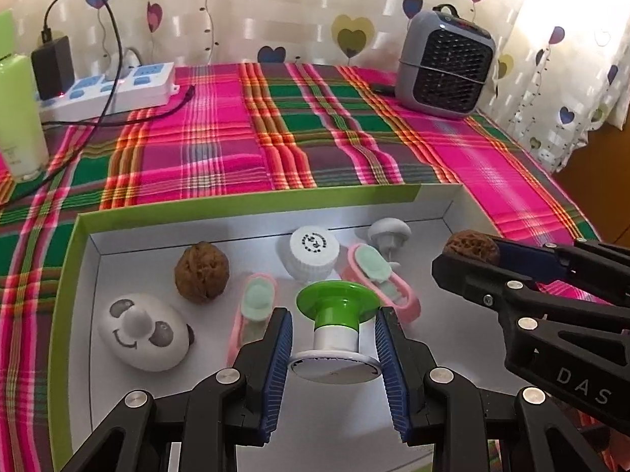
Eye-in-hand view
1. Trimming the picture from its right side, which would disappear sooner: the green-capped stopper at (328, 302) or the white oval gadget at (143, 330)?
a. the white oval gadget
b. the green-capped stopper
b.
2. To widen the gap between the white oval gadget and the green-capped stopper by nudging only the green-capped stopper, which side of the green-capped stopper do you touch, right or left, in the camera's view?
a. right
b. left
b.
